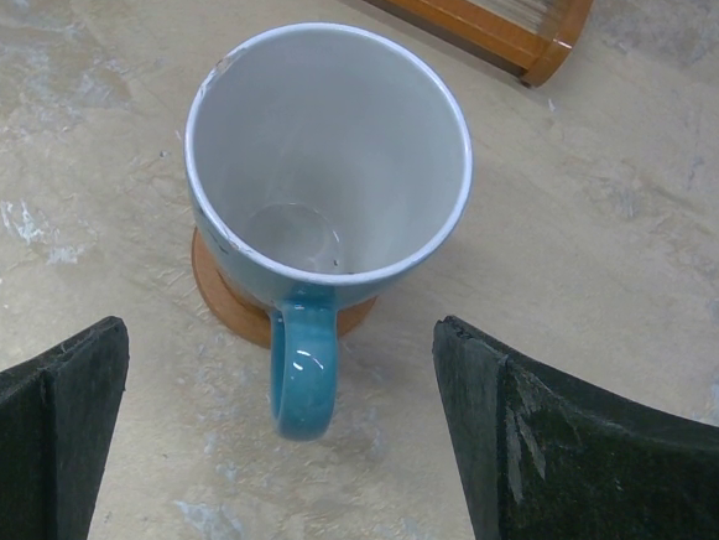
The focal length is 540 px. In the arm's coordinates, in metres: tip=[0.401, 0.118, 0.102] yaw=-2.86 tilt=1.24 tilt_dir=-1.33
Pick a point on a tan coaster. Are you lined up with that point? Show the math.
Tan coaster: pixel (241, 316)
Going straight down, the gripper lands at: (278, 332)
Error right in the picture ≈ -0.009 m
Error up in the picture ≈ 0.026 m
Picture right, in the arm's axes = (cos(yaw), sin(yaw)) = (cos(-2.86), sin(-2.86)) = (-0.961, -0.278)
Picture up, in the arm's axes = (-sin(yaw), cos(yaw)) = (0.278, -0.961)
Move = error right * picture right + error up * picture up = -0.009 * (-0.961, -0.278) + 0.026 * (0.278, -0.961) = (0.016, -0.022) m
New position = tip + move = (0.401, 0.118) + (0.016, -0.022) = (0.417, 0.096) m
Length of the move = sqrt(0.016^2 + (-0.022)^2) = 0.027 m
Lined up (within 0.02 m)? 0.027 >= 0.02, so no
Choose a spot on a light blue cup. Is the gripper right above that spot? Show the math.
Light blue cup: pixel (328, 151)
Going straight down, the gripper lands at: (278, 332)
Error right in the picture ≈ 0.021 m
Error up in the picture ≈ 0.076 m
Picture right, in the arm's axes = (cos(yaw), sin(yaw)) = (cos(-2.86), sin(-2.86)) = (-0.961, -0.278)
Picture up, in the arm's axes = (-sin(yaw), cos(yaw)) = (0.278, -0.961)
Move = error right * picture right + error up * picture up = 0.021 * (-0.961, -0.278) + 0.076 * (0.278, -0.961) = (0.001, -0.079) m
New position = tip + move = (0.401, 0.118) + (0.001, -0.079) = (0.402, 0.039) m
Length of the move = sqrt(0.001^2 + (-0.079)^2) = 0.079 m
Lined up (within 0.02 m)? 0.079 >= 0.02, so no
